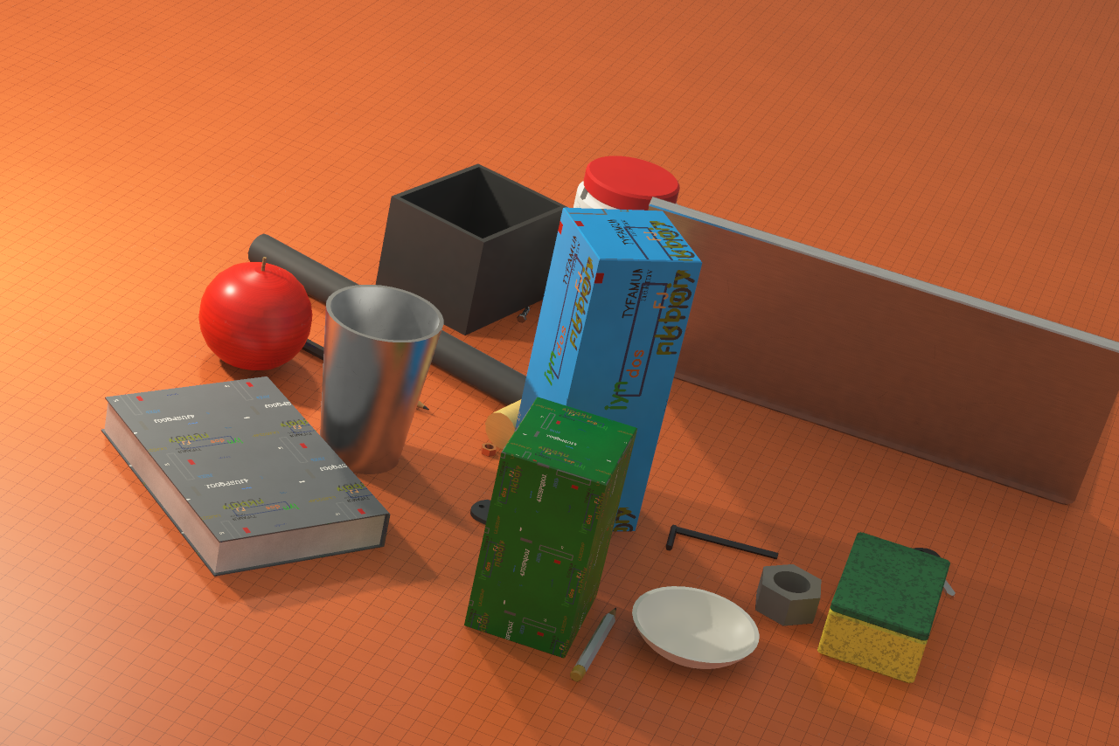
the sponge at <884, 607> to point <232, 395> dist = 0.5 m.
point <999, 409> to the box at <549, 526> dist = 0.4 m.
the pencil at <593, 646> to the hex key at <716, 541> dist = 0.2 m.
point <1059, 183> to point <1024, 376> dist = 0.7 m.
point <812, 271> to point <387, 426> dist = 0.3 m.
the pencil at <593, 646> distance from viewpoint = 1.5 m.
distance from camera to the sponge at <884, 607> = 1.5 m.
